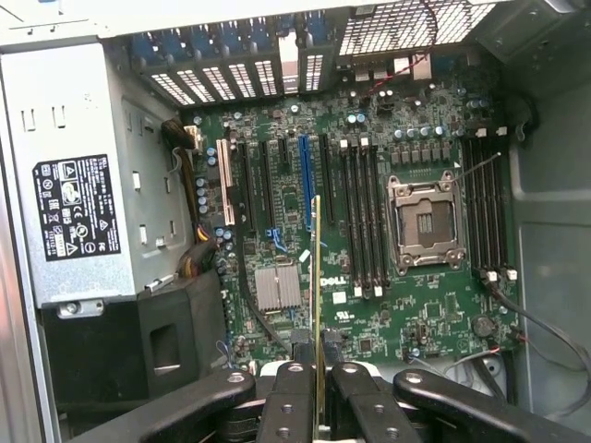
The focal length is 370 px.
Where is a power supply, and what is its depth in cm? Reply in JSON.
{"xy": [84, 185], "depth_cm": 23.2}
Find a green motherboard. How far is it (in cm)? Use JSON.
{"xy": [369, 315], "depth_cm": 37.9}
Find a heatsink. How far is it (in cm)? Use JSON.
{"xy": [278, 289], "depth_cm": 37.1}
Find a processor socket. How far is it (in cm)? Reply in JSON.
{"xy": [425, 222], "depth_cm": 37.0}
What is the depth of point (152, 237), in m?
0.28
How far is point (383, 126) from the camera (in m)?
0.37
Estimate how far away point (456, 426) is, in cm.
8.9
